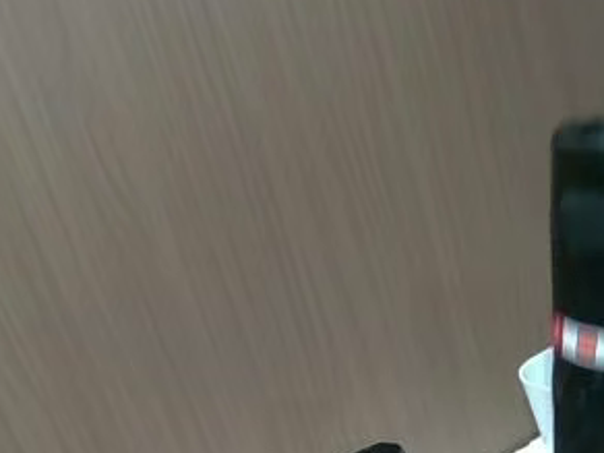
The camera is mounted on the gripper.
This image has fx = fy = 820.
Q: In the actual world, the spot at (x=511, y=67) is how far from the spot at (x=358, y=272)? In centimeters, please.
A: 20.9 centimeters
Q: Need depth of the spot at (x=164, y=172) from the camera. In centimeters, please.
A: 53.9 centimeters
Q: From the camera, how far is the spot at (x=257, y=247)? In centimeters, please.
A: 57.2 centimeters
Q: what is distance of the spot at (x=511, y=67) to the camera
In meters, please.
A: 0.668 meters
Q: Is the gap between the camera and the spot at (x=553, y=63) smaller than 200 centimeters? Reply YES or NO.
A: YES
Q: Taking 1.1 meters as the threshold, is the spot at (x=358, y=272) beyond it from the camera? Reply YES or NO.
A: NO
